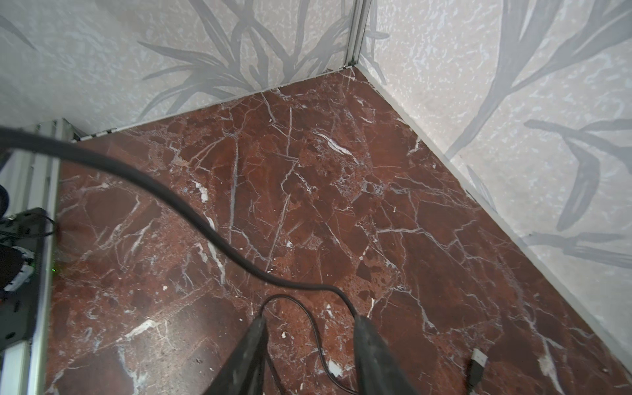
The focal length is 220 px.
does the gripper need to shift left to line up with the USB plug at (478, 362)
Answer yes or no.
no
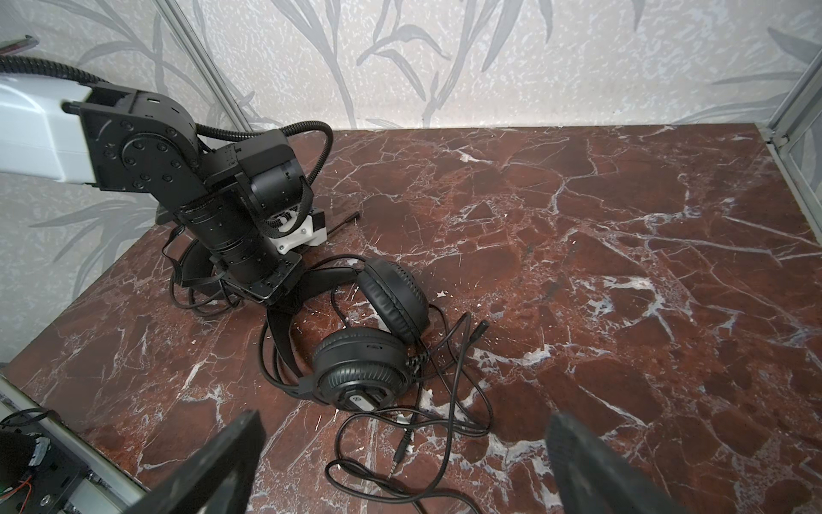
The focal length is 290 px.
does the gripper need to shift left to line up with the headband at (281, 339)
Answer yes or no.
yes
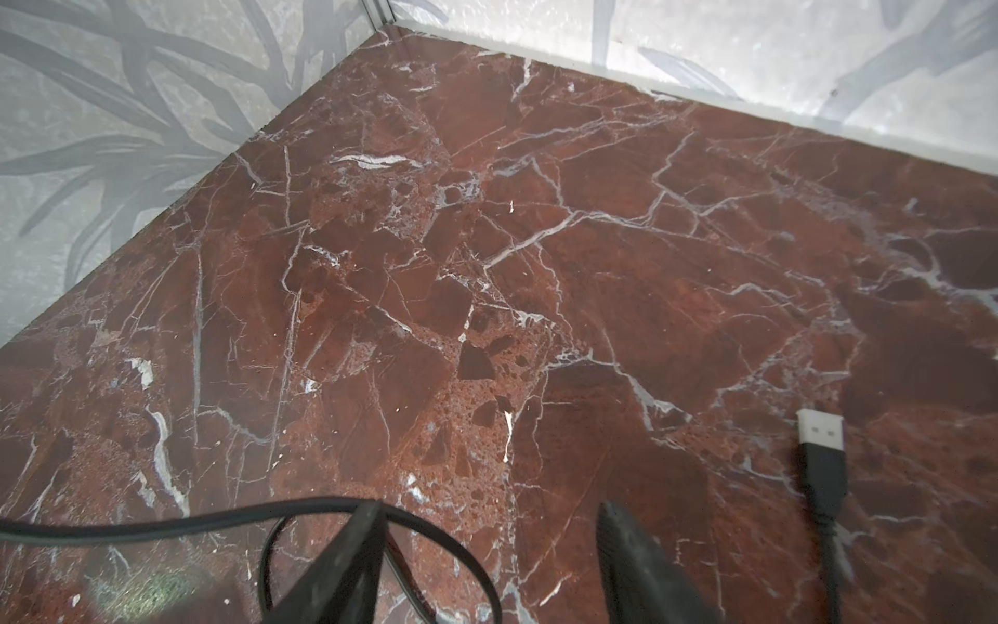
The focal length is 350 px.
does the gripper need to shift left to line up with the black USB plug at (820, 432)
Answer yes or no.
no
